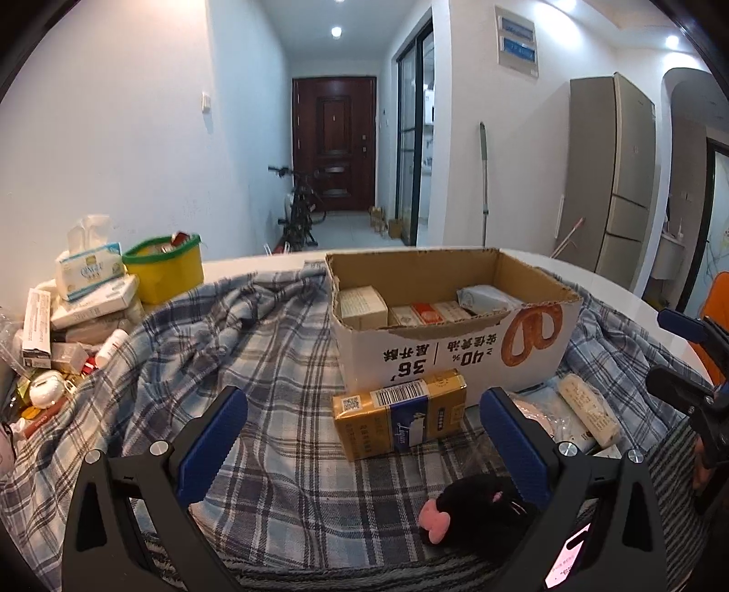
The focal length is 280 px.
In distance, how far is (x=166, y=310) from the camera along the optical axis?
0.264 m

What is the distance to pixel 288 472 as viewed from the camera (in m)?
0.167

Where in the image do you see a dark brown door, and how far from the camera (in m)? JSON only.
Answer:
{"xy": [335, 141], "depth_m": 3.483}

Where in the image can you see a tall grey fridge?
[608,175]

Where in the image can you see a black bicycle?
(299, 207)

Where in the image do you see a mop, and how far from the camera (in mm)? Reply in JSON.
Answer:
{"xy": [485, 181], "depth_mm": 1436}

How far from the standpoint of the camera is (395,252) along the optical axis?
0.914ft

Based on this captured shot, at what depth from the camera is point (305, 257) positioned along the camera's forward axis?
0.541 metres

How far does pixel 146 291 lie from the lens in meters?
0.352

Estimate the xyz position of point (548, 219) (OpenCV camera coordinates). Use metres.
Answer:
(1.302, -0.622, 1.594)

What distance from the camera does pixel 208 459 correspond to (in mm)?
69

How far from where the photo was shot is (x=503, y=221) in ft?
5.179

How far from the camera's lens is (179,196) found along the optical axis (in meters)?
0.850

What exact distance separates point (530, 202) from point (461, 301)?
1719 millimetres

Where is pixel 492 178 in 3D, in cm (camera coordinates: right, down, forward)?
(77.3, -77.9, 143.6)

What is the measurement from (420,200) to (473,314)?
2.517m

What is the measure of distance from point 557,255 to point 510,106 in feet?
3.595

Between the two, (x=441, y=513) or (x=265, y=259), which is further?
(x=265, y=259)

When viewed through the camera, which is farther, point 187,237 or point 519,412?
point 187,237

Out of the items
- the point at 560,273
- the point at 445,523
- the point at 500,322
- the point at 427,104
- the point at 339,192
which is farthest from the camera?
the point at 339,192

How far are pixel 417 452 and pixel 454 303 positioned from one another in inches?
7.17
